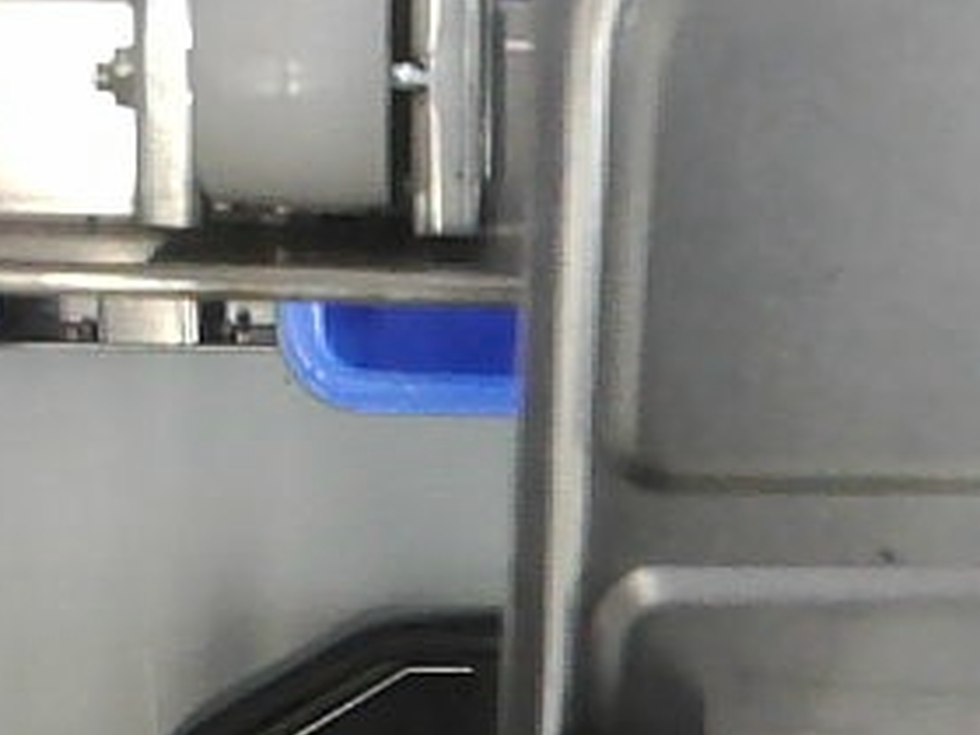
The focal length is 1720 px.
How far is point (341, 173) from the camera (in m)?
0.220
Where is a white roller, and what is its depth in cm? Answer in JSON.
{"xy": [292, 12], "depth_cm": 21.4}
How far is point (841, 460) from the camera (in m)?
0.120
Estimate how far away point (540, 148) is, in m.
0.116
